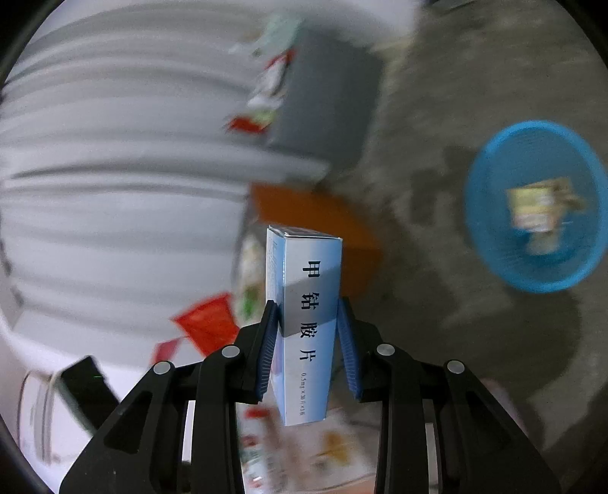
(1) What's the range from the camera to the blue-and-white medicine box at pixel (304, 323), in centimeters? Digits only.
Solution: 11.1
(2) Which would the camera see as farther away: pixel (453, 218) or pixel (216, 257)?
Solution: pixel (216, 257)
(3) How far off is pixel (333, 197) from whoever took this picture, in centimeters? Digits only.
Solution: 109.3
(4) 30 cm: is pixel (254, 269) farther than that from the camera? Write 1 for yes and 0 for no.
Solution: 1
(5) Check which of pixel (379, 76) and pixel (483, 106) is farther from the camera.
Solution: pixel (379, 76)
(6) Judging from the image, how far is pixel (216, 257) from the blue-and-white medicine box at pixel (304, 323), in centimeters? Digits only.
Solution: 127.3
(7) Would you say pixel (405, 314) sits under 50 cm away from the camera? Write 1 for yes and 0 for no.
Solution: 0
